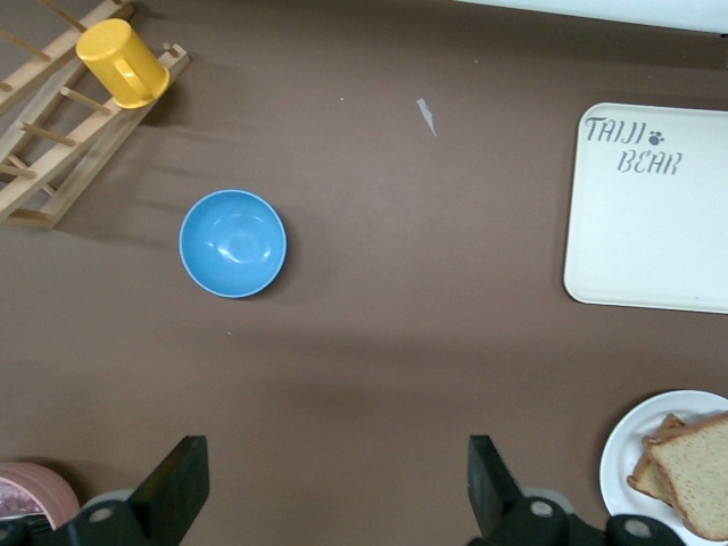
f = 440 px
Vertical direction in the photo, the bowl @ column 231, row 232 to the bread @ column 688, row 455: down.
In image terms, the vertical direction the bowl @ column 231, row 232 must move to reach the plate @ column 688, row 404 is down.
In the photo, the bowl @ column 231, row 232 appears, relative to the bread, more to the left.
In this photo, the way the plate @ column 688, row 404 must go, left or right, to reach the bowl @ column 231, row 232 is left.
